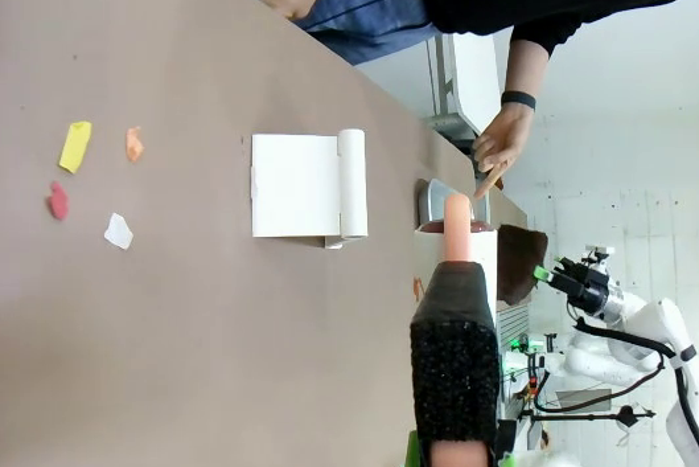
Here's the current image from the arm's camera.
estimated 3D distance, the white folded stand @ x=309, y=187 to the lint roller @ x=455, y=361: 40cm
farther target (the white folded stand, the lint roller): the white folded stand
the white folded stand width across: 11cm
